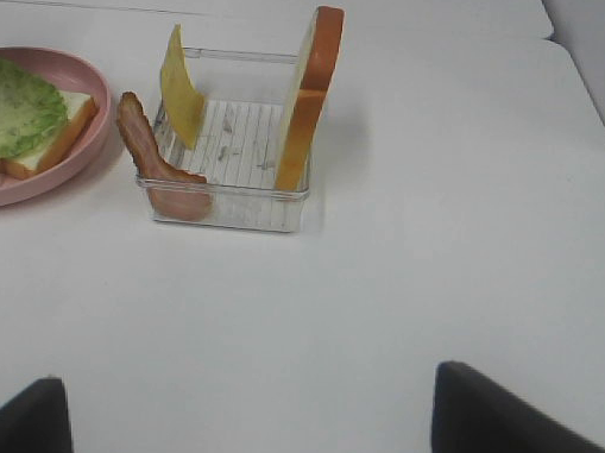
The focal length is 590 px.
Query: From the wrist cam's point of view, where is the bread slice at (317, 57) relative to the gripper's aim, horizontally and vertically (centimeters)?
Result: 5.8 cm to the right, 5.4 cm up.
Query: Would you say the bacon strip is less than 20 cm from the gripper's fingertips? Yes or no?
Result: No.
